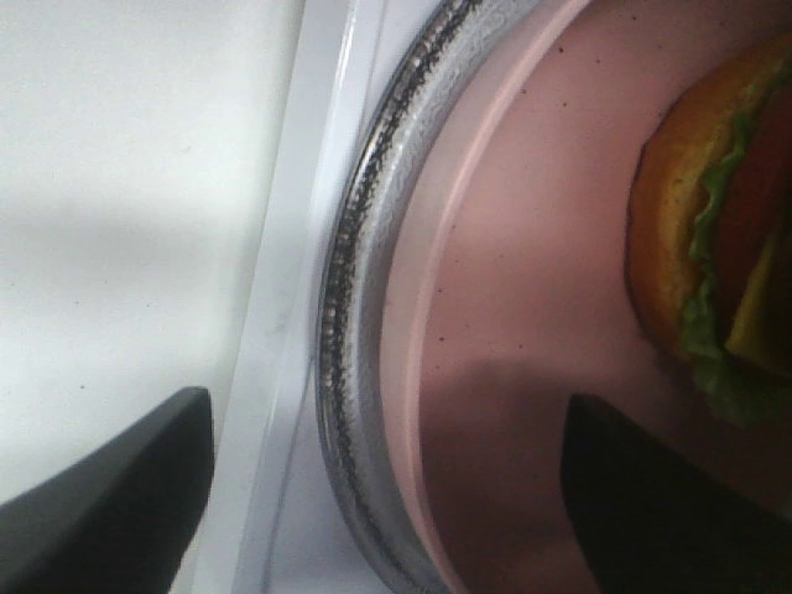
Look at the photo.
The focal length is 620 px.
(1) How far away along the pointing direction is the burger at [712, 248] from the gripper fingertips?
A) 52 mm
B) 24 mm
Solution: A) 52 mm
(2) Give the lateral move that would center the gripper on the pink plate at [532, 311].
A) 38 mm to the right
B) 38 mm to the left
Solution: A) 38 mm to the right
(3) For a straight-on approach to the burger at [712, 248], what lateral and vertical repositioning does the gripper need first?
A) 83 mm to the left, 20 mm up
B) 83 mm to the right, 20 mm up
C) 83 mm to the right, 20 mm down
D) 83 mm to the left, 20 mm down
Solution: B) 83 mm to the right, 20 mm up
